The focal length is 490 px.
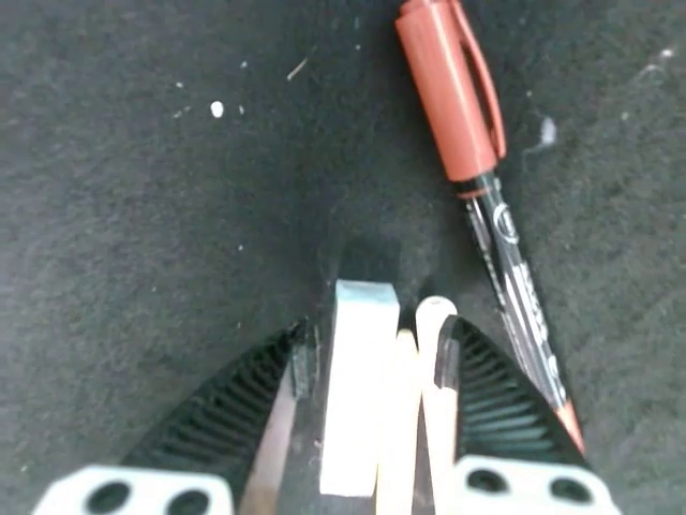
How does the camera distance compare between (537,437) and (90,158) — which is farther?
(90,158)

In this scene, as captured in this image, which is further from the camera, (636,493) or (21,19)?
(636,493)

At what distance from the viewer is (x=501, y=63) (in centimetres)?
12.7

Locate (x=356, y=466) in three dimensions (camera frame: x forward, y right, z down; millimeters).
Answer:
(144, 5, 64)

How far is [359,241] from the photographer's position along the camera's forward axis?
0.138 meters

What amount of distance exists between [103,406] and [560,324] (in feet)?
0.464

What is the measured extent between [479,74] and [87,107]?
98 mm

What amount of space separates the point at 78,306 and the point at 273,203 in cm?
6.3

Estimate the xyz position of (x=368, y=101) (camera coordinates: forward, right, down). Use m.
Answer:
(0.127, 0.007, -0.039)

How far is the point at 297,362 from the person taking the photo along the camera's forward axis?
0.120m

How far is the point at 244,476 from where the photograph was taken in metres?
0.080

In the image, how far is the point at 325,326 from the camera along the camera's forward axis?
145 mm

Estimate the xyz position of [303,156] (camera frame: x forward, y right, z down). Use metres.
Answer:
(0.129, -0.010, -0.025)

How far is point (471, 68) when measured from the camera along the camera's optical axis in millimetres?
120

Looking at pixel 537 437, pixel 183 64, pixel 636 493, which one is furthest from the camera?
pixel 636 493

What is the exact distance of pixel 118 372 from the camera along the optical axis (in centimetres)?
14.5

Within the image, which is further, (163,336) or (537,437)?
(163,336)

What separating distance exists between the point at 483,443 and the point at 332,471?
0.074m

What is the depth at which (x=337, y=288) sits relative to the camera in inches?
5.41

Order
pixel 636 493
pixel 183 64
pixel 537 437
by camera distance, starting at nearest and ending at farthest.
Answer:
pixel 537 437 < pixel 183 64 < pixel 636 493

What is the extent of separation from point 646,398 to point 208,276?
146 mm

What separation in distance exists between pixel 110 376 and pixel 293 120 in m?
0.092

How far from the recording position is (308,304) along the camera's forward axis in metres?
0.142
